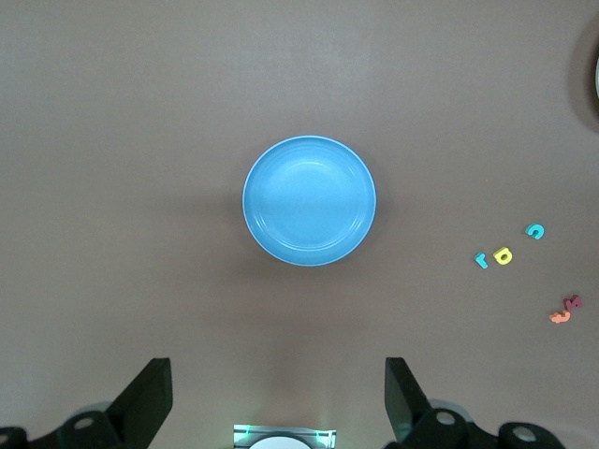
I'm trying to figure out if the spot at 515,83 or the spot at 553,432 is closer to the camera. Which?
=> the spot at 515,83
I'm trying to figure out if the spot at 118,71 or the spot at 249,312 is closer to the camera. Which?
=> the spot at 118,71
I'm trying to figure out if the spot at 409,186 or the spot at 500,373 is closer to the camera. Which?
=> the spot at 409,186
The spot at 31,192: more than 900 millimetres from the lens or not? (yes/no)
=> no
